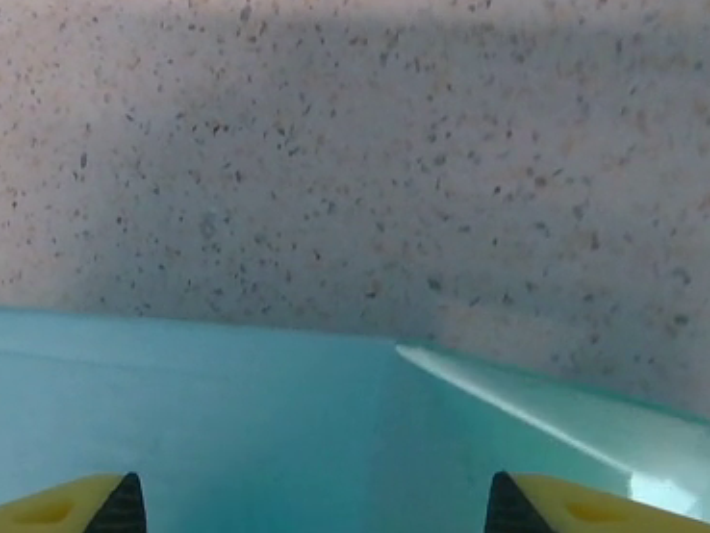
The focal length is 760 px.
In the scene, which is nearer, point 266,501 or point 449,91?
point 266,501

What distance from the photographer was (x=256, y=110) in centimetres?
24.3

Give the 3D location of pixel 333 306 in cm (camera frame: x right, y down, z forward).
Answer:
(-0.7, 1.2, 23.1)

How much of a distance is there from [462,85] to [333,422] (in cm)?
13.2

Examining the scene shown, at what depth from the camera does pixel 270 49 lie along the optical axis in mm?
241

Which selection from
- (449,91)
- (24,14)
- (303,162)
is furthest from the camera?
(24,14)

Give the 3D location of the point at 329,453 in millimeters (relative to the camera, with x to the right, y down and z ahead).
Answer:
(-4, 26, 105)

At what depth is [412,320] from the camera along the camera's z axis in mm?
219

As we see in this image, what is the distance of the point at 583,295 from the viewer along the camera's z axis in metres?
0.199

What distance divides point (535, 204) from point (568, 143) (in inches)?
0.71

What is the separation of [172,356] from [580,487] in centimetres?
6.4

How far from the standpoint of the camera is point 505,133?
208 mm

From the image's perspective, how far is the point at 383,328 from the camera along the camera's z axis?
223mm

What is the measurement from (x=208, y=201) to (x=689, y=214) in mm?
145

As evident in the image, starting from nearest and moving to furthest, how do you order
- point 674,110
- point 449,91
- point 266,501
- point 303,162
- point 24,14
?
point 266,501 < point 674,110 < point 449,91 < point 303,162 < point 24,14

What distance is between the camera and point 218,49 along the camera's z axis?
0.250 meters

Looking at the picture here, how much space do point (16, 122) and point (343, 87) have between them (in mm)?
148

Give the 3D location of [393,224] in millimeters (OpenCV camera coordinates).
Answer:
(11, -13, 222)

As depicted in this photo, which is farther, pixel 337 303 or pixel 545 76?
pixel 337 303

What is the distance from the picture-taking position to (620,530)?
0.249 feet

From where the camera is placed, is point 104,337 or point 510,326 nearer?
point 104,337

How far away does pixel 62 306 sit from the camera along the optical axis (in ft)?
0.921

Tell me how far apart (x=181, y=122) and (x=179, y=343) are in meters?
0.154
